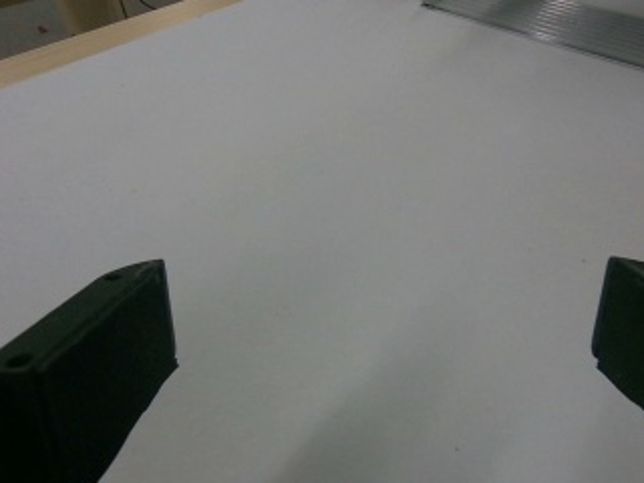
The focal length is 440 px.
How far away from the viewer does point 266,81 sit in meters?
0.308

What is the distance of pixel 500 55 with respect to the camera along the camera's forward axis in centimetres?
33.3

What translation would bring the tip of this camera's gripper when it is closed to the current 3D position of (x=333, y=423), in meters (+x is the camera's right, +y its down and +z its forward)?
(-0.013, 0.056, 0.038)

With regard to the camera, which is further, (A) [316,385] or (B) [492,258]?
(B) [492,258]

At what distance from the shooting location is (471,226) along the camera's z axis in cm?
21.3

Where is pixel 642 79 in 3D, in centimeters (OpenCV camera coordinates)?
(23.7, -12.0, 30.6)

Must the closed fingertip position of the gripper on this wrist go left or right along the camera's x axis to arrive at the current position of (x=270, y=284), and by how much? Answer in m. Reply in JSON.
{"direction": "left", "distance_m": 0.039}

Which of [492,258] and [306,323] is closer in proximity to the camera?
[306,323]

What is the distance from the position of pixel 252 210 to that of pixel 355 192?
0.177 ft

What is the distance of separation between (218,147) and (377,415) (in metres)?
0.175

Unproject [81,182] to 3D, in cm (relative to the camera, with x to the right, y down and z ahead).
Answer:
(-12.8, -3.2, 23.9)

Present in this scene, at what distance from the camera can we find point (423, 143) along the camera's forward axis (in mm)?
258

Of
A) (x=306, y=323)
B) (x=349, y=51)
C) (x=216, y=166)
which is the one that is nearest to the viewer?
(x=306, y=323)

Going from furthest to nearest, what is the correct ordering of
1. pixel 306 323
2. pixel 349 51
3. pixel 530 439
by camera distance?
pixel 349 51, pixel 306 323, pixel 530 439

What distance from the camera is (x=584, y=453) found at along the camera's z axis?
14.1 cm

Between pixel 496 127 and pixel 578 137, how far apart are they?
51mm

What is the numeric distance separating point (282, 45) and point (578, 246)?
0.862 feet

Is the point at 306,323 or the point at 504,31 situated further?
the point at 504,31

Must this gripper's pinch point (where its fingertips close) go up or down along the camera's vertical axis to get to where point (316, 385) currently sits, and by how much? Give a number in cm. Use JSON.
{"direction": "down", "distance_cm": 4.5}

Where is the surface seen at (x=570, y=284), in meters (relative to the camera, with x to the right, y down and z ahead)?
(0.111, 0.019, 0.188)

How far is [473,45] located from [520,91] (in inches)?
2.87

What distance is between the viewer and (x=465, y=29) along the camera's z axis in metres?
0.365

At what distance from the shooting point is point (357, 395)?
158mm

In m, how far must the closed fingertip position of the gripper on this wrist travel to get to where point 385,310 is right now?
0.073

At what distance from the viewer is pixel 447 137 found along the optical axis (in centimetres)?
26.2

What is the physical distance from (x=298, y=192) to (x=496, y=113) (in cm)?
14.6

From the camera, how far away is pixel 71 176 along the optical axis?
0.796 ft
